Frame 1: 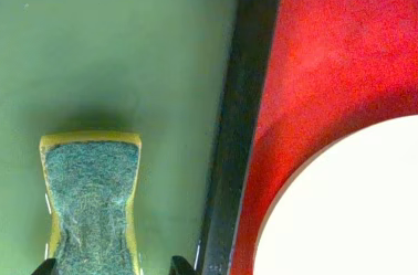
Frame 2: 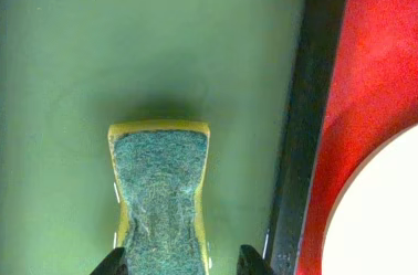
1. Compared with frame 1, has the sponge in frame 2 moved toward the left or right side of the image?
right
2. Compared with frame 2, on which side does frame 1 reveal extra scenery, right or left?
right
